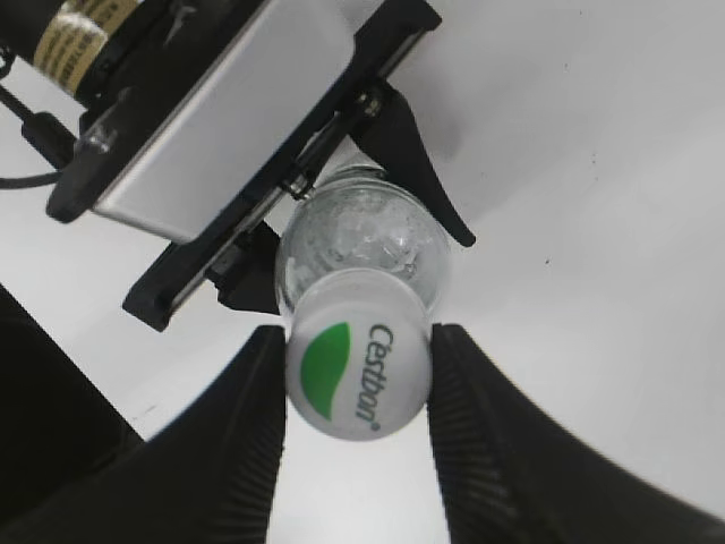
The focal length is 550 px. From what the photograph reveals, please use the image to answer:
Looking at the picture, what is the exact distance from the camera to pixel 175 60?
0.398 ft

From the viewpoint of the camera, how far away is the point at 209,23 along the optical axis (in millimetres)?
119

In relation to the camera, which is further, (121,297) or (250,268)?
(121,297)

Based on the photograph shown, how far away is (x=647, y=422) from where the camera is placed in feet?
0.979

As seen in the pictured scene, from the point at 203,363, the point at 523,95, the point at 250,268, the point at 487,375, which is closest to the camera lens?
the point at 487,375

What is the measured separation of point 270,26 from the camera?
0.115 m

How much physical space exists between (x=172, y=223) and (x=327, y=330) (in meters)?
0.047

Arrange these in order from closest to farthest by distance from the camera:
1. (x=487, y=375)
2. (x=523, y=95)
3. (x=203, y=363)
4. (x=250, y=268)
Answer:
(x=487, y=375)
(x=250, y=268)
(x=523, y=95)
(x=203, y=363)

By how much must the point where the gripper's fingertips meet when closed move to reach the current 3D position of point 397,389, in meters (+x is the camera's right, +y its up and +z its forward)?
(0.008, -0.002, -0.009)

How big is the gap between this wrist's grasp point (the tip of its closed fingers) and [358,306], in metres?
0.018

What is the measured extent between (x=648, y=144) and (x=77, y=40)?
242 millimetres

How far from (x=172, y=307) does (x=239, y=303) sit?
0.108ft

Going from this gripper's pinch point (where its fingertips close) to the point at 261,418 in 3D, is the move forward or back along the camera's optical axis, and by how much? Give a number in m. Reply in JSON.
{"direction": "back", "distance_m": 0.027}

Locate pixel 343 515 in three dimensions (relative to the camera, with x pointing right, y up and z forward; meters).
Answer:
(-0.012, -0.150, 0.317)

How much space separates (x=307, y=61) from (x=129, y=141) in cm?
4.2

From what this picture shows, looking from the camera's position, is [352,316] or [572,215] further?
[572,215]

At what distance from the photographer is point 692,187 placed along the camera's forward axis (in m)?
0.270

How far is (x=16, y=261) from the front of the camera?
0.285 meters

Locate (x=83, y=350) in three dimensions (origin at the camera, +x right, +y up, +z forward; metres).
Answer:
(-0.149, -0.053, 0.296)

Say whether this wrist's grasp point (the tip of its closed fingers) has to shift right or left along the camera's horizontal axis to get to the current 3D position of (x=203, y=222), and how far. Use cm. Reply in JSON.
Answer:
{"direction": "left", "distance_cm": 3.7}

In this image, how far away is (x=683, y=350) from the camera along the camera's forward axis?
28.9 cm

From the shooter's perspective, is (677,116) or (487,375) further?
(677,116)

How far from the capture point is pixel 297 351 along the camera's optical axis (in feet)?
0.368

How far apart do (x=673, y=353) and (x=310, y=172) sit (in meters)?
0.219

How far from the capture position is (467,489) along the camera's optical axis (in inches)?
3.54

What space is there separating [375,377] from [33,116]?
0.189 metres

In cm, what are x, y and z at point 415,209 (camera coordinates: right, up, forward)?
(1.6, 1.3, 17.8)
